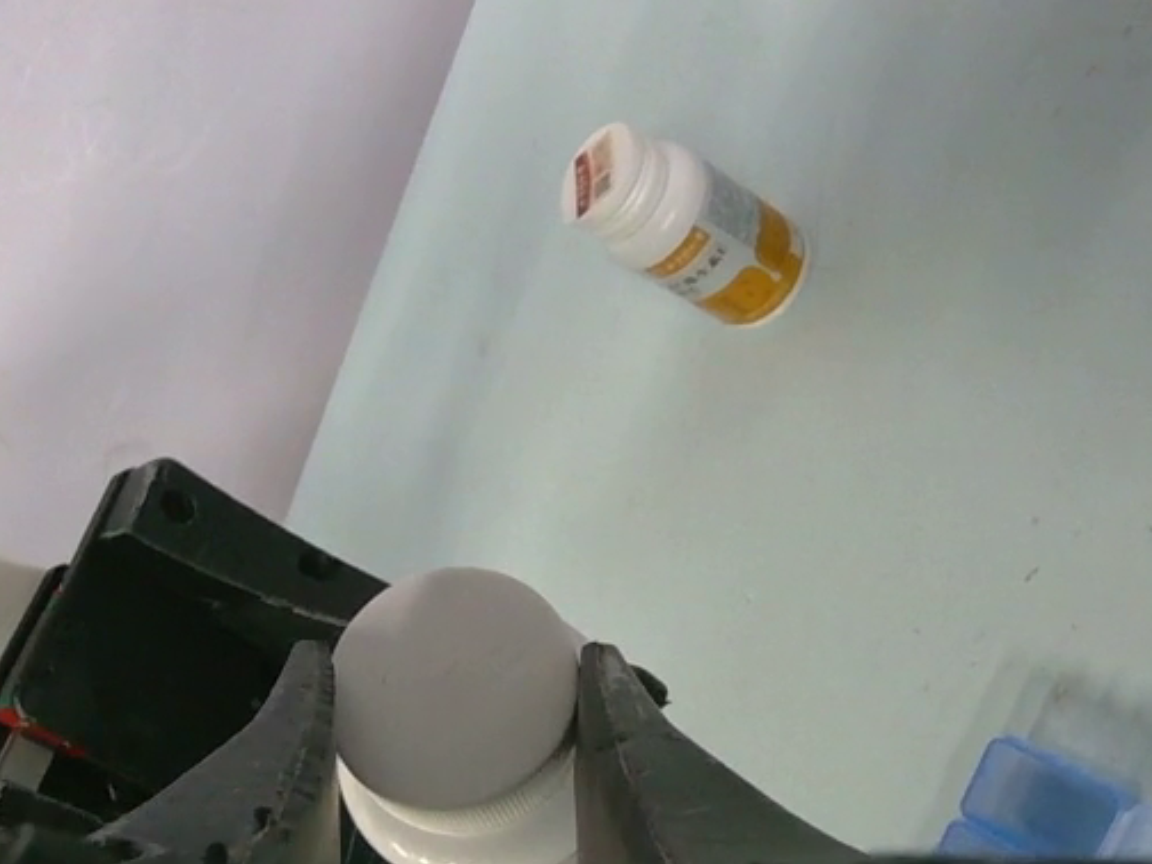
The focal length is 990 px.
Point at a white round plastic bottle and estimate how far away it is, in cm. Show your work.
Location: (680, 222)
Edge pixels: (654, 279), (716, 170)
Size in pixels = √((716 - 654)² + (279 - 170)²) = 125 px
Real size ≈ 4.6 cm
Depth = focal length · real size / size in pixels = 990 · 4.6 / 125 = 36.4 cm
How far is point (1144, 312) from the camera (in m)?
0.307
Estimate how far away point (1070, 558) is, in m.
0.309
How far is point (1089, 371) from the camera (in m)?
0.316
